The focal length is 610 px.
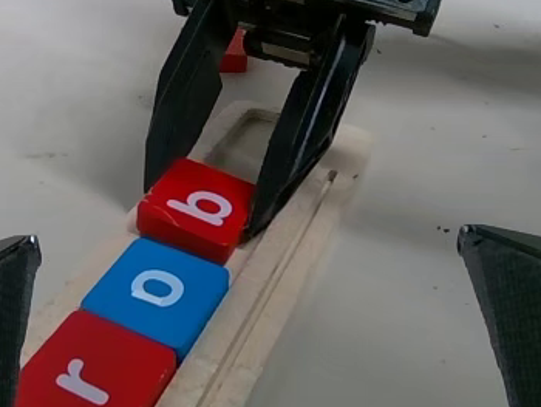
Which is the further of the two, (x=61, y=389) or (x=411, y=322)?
(x=411, y=322)

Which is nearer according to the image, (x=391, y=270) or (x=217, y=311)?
(x=217, y=311)

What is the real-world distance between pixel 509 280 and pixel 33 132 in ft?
0.63

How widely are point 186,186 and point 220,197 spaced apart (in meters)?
0.01

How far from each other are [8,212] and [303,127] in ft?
0.33

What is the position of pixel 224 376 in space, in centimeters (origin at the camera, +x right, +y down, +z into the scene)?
(-1.1, 4.3, 15.0)

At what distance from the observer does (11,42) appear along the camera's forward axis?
293 mm

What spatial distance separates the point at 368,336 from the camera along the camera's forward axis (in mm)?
170

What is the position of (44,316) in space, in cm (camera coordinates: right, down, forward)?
(-6.1, 3.1, 15.9)

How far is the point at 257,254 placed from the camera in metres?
0.18

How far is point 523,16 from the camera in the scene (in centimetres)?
36.8

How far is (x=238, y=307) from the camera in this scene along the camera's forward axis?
16.7 centimetres

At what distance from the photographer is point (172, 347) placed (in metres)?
0.15

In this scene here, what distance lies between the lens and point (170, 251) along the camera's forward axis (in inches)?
6.80

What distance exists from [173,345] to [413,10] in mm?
121

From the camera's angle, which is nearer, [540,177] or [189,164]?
[189,164]

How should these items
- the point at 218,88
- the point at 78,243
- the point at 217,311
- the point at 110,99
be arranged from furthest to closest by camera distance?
the point at 110,99, the point at 218,88, the point at 78,243, the point at 217,311

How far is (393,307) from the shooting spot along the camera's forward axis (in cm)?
18.0

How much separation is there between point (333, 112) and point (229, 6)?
5.5 cm

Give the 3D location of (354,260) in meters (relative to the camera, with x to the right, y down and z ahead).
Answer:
(0.026, 0.018, 0.193)

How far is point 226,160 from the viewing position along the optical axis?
0.22m

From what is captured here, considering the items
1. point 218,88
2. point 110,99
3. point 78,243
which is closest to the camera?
point 78,243

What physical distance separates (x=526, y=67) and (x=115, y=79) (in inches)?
7.78
